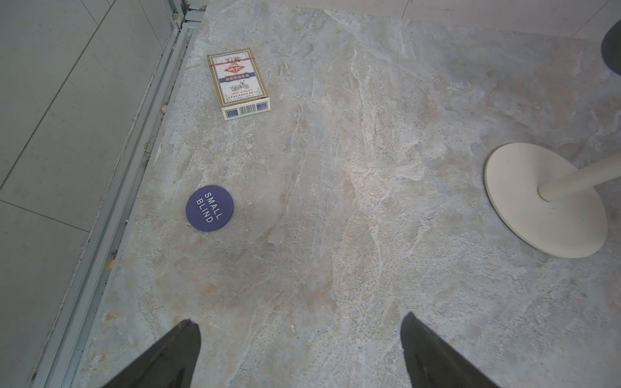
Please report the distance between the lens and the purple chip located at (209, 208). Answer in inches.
approximately 8.7 inches
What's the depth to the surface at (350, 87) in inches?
approximately 11.9 inches
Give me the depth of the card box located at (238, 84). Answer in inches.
approximately 10.5 inches
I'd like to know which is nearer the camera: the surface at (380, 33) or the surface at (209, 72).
the surface at (209, 72)
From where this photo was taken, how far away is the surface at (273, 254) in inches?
approximately 8.3 inches
